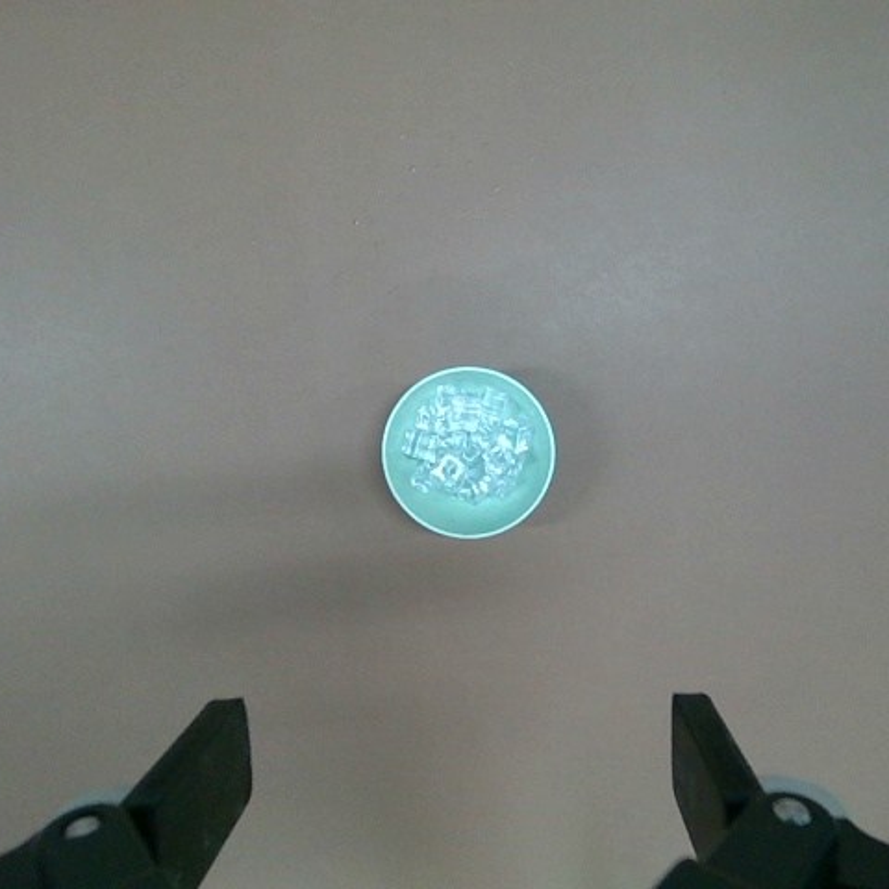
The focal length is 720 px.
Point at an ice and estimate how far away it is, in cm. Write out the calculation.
Location: (467, 449)
Endpoints: (402, 439), (530, 449)
Size in the image = sqrt((530 - 402)^2 + (449 - 439)^2) = 128 px
Physical size: about 10.5 cm
Depth = focal length * physical size / size in the image = 720 * 10.5 / 128 = 59.1 cm
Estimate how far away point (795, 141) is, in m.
0.58
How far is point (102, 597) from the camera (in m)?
0.63
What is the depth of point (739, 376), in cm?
60.3
